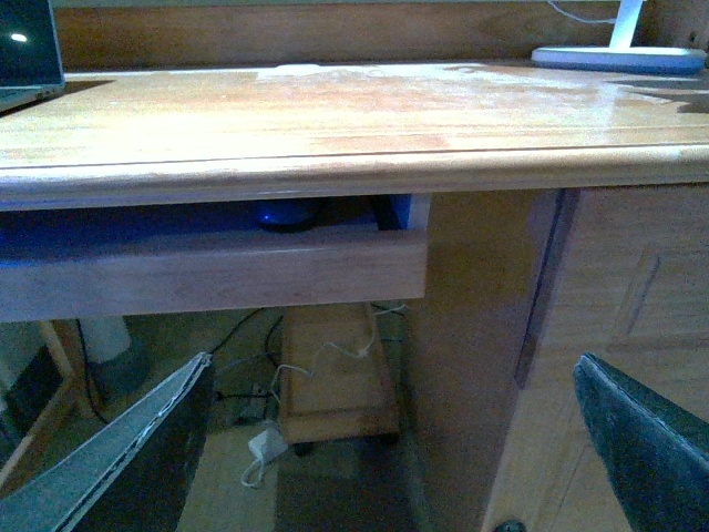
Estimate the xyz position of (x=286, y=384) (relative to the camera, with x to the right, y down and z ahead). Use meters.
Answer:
(-0.155, 0.255, 0.998)

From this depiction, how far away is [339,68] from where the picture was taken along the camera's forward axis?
24.59 inches

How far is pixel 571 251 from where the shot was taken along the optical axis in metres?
0.33

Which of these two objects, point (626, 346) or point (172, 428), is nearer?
point (172, 428)

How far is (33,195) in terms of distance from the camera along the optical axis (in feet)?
0.84

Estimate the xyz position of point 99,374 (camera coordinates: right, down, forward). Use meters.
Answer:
(-0.589, 0.237, 1.009)

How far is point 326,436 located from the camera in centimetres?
93.2

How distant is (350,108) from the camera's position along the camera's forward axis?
0.40m

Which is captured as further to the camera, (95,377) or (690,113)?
(95,377)

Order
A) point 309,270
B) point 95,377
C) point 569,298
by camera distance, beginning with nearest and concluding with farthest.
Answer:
point 309,270 → point 569,298 → point 95,377

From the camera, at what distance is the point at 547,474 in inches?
19.27

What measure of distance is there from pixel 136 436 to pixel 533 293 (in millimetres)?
353

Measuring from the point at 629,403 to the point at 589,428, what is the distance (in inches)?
0.66

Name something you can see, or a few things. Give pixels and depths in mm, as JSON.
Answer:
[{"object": "desktop", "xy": [332, 121], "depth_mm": 350}, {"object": "pull-out tray", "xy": [209, 272], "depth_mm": 285}]

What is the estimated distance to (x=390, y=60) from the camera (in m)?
0.70

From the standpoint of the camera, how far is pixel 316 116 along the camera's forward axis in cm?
36.7

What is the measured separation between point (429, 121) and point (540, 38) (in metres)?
0.50

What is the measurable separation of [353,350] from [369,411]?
18.0 centimetres
